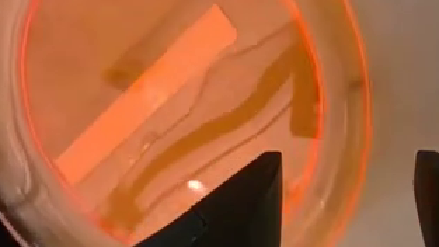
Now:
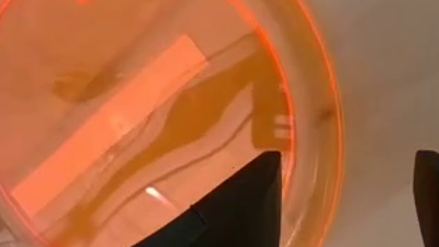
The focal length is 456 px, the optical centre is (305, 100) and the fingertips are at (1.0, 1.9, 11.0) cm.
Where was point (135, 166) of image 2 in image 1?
[170, 140]
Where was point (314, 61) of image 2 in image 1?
[344, 33]
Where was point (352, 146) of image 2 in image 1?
[381, 120]
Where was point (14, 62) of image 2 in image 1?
[56, 34]
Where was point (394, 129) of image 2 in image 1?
[423, 103]
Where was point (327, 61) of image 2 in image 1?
[357, 32]
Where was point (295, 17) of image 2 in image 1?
out of view
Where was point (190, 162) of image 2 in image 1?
[222, 138]
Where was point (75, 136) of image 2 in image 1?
[112, 108]
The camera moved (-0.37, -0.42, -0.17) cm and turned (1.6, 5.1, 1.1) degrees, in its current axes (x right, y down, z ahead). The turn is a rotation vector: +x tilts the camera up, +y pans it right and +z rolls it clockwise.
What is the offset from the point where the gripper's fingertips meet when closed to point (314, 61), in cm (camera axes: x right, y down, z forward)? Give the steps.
Same point in image 1: (344, 33)
Lens distortion: small
With the camera's turn undone = (344, 33) rotated by (-1.6, -5.1, -1.1) degrees = (302, 46)
Parallax in y = 46 - 61 = -15 px
Pixels from centre = 46 - 100 = -54 px
Depth = (focal length * move down - pixels from centre * move ahead) / parallax = (456 * (-0.42) - (-54) * (-0.17)) / (-15) = (-191.52 - 9.18) / (-15) = -200.7 / (-15) = 13.4 cm
Right of the camera = (x - centre x) * depth / focal length = (314 - 305) * 13.4 / 456 = 0.3 cm
Down from the camera = (y - centre y) * depth / focal length = (61 - 100) * 13.4 / 456 = -1.1 cm
Offset = (right, down, depth) - fingertips = (0.3, -1.1, 13.4) - (1.0, 1.9, 11.0) = (-0.7, -3.0, 2.4) cm
Between the fingers? no
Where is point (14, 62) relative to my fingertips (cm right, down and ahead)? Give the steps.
Same point in image 1: (56, 34)
Lens distortion: small
With the camera's turn undone = (56, 34) rotated by (-1.6, -5.1, -1.1) degrees = (0, 49)
Parallax in x = 0 - 14 = -14 px
Pixels from centre = 0 - 305 = -305 px
Depth = (focal length * move right - pixels from centre * move ahead) / parallax = (456 * (-0.37) - (-305) * (-0.17)) / (-14) = (-168.72 - 51.85) / (-14) = -220.57 / (-14) = 15.8 cm
Right of the camera = (x - centre x) * depth / focal length = (14 - 305) * 15.8 / 456 = -10.1 cm
Down from the camera = (y - centre y) * depth / focal length = (62 - 100) * 15.8 / 456 = -1.3 cm
Offset = (right, down, depth) - fingertips = (-10.1, -1.3, 15.8) - (1.0, 1.9, 11.0) = (-11.1, -3.2, 4.8) cm
Between the fingers? no
